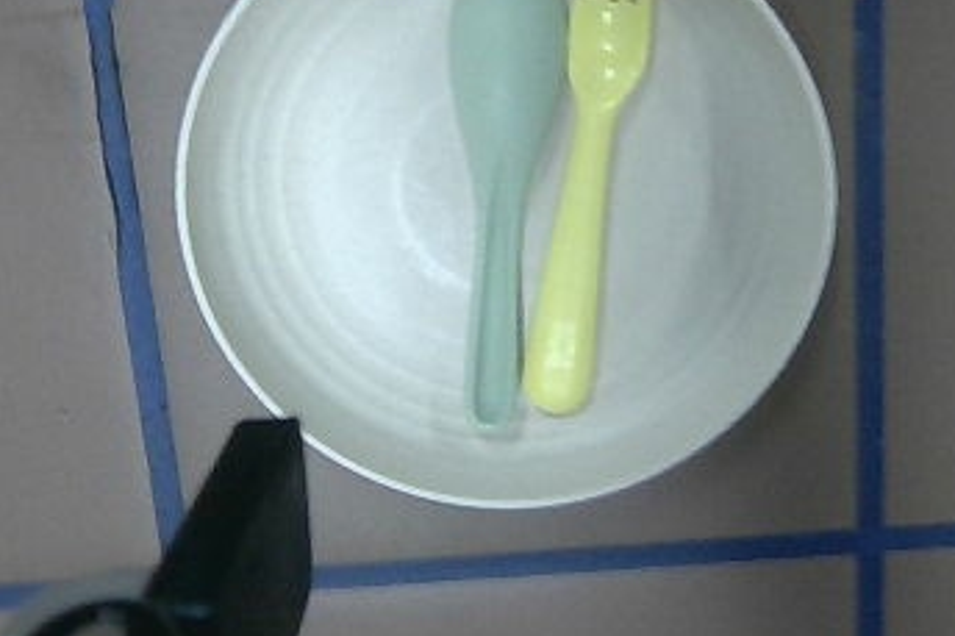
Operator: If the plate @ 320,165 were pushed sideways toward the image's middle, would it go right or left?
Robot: right
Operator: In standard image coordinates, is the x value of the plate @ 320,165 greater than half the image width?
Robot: no
